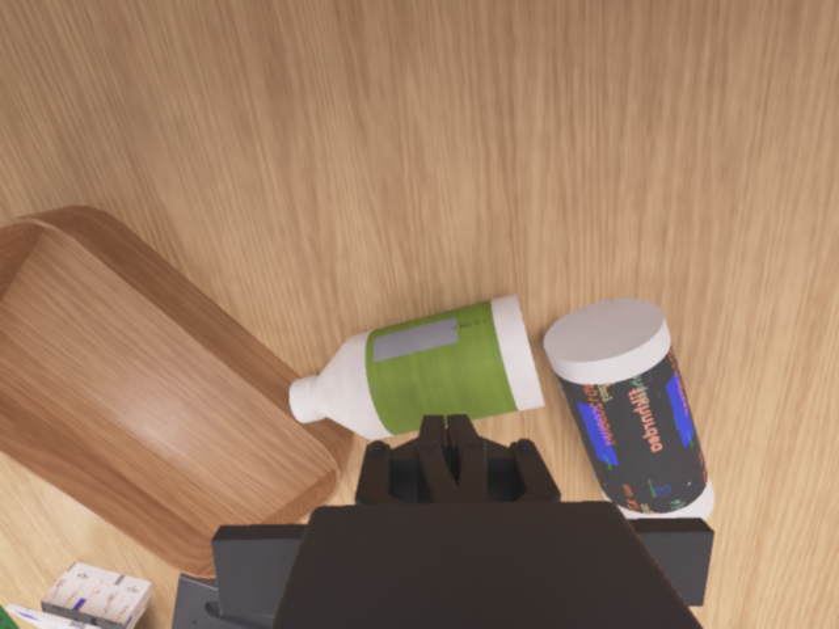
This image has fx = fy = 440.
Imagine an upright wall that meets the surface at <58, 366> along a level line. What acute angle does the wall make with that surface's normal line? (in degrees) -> 0 deg.
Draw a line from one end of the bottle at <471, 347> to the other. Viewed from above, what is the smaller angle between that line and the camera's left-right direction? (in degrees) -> 18 deg.
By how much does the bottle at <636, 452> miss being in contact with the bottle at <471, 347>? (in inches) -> 0.3 inches.
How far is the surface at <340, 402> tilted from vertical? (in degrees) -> 52 deg.
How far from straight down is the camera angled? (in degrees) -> 25 deg.
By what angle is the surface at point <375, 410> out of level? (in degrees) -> 3 deg.
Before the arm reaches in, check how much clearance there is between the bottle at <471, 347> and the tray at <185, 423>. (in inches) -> 0.2 inches.
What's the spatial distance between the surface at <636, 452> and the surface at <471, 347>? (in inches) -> 4.5 inches.
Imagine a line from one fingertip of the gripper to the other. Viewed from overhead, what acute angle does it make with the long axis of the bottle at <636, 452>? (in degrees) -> 65 deg.
